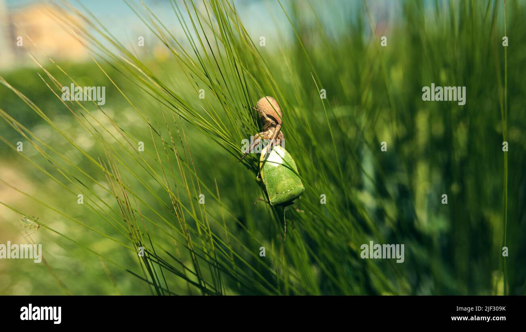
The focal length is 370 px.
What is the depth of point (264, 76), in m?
0.077
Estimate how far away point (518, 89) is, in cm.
11.0
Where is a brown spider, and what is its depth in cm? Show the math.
Location: (268, 123)
Endpoints: (267, 152), (272, 98)
Size in pixels = √((272 - 267)² + (152 - 98)²) = 54 px
Real size ≈ 1.1 cm
Distance from the camera = focal length × real size / size in pixels = 370 × 1.1 / 54 = 7.5 cm
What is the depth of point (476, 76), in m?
0.093
